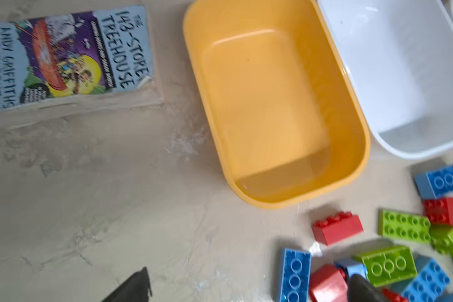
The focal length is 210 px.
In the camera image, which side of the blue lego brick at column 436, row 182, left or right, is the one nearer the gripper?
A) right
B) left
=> B
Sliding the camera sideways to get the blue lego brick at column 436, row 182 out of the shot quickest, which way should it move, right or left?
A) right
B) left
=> B
